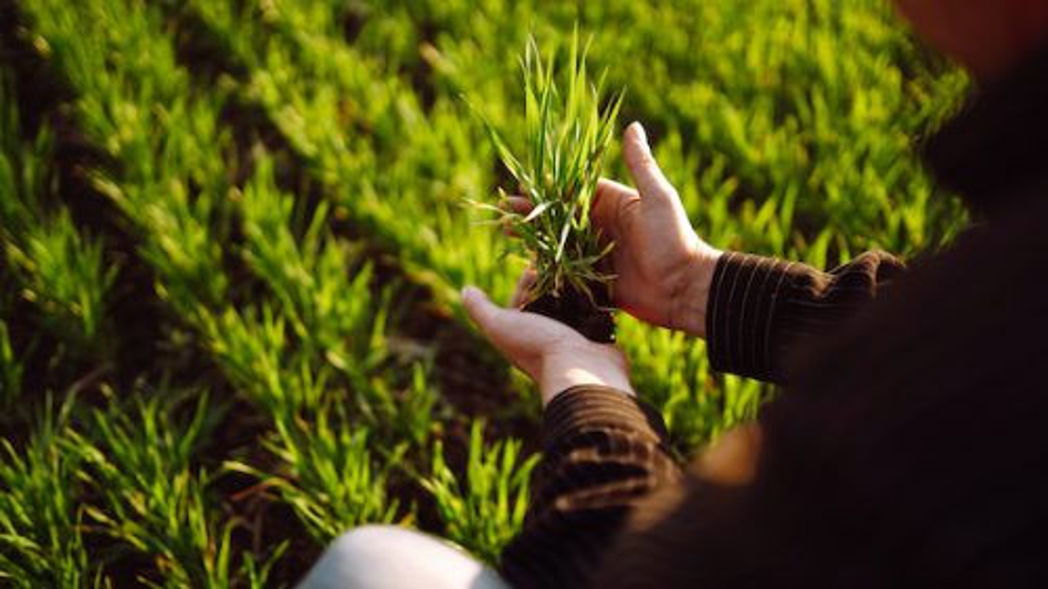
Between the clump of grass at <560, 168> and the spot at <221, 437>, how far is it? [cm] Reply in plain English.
From the spot at <221, 437> to the clump of grass at <560, 168> it is 41.8 cm.
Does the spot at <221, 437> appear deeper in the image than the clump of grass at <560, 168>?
yes
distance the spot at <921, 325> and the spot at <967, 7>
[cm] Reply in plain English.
The distance separating the spot at <921, 325> and the spot at <967, 7> is roughly 16.3 cm.
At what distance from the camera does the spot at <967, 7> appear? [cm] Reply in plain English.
The depth at the spot at <967, 7> is 64.7 cm.
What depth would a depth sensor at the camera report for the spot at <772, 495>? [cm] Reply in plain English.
The camera is separated from the spot at <772, 495> by 62.3 cm.
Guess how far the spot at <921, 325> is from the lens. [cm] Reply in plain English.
Measured from the camera, the spot at <921, 325> is 60.7 cm away.
